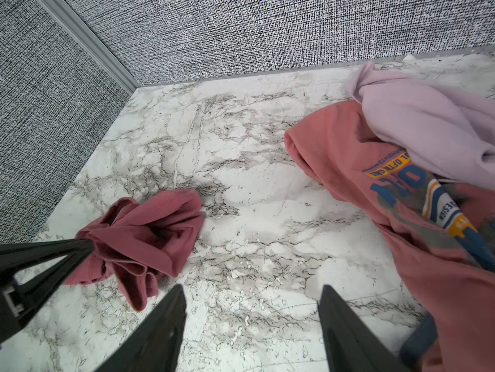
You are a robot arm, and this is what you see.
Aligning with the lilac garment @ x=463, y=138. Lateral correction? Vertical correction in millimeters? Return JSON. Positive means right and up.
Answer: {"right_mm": 157, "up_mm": 43}
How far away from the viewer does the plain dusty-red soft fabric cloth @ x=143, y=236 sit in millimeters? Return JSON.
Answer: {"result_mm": 305}
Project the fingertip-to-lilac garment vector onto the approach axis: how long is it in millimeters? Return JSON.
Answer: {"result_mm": 86}
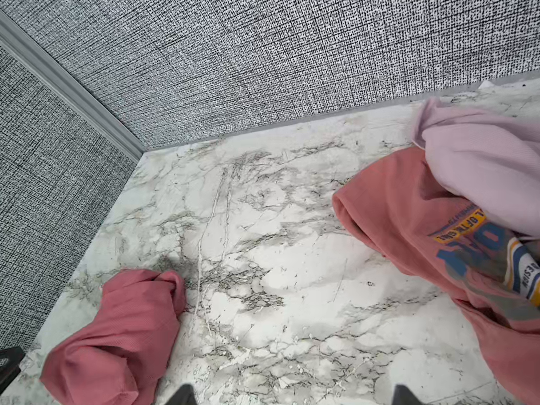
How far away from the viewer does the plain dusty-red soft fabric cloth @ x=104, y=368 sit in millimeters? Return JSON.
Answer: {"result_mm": 355}
